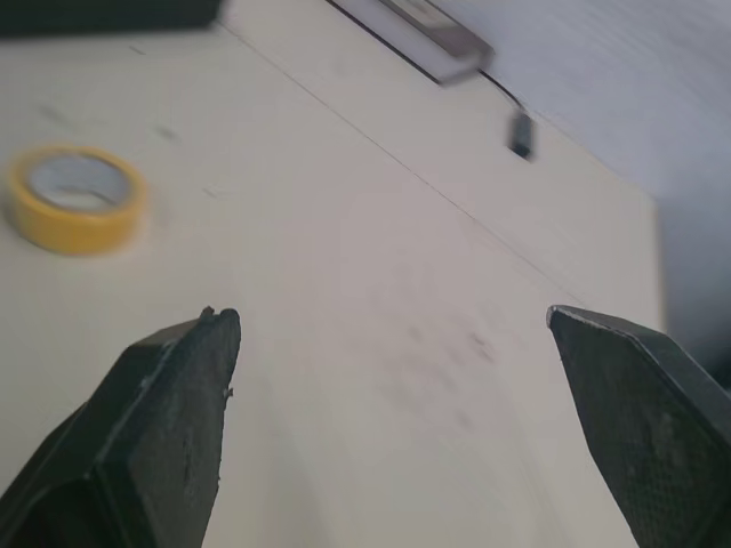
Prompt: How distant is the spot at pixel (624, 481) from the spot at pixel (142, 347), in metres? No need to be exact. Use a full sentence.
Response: The distance from the spot at pixel (142, 347) to the spot at pixel (624, 481) is 0.08m.

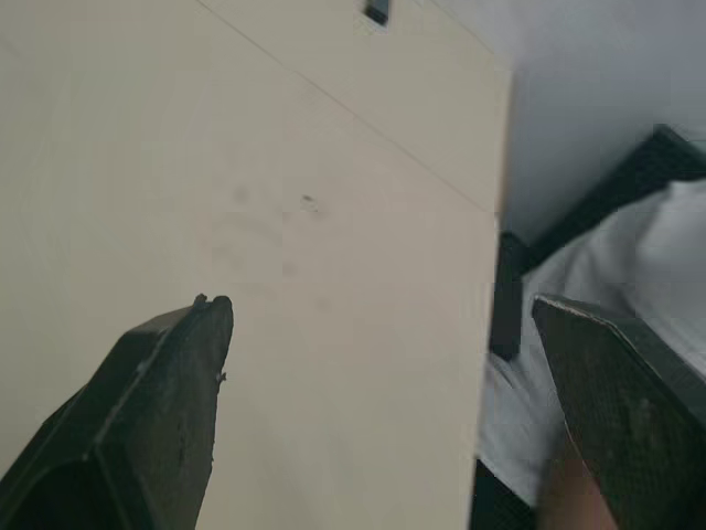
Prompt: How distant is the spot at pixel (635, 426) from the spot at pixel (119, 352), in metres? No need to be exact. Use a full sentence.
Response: The distance from the spot at pixel (119, 352) to the spot at pixel (635, 426) is 0.08m.

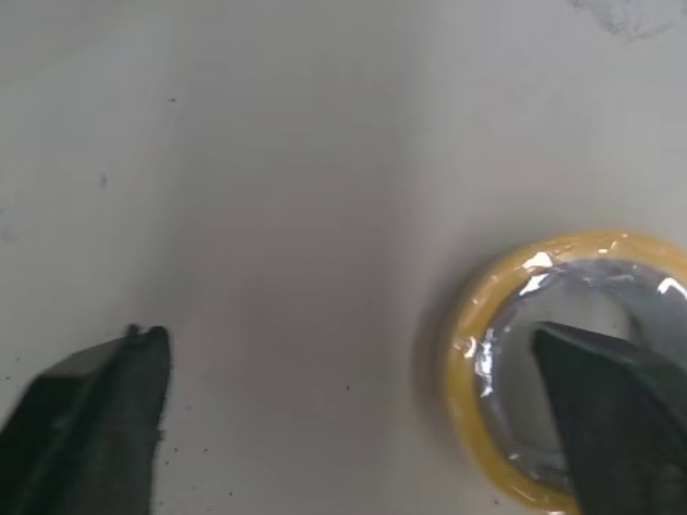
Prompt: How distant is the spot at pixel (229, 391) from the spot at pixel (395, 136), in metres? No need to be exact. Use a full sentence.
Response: The distance from the spot at pixel (395, 136) to the spot at pixel (229, 391) is 0.06m.

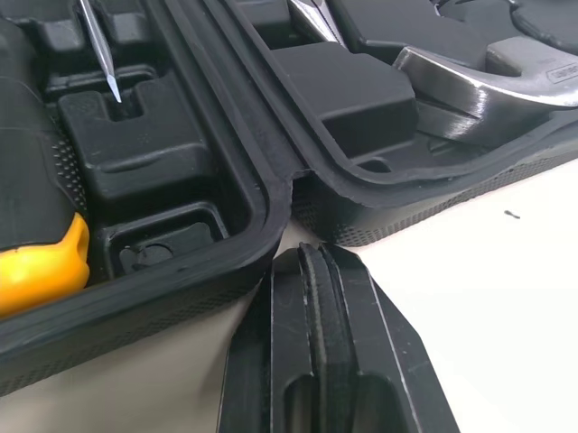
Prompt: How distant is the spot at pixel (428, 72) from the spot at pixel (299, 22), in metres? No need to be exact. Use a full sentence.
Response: The distance from the spot at pixel (299, 22) to the spot at pixel (428, 72) is 0.05m.

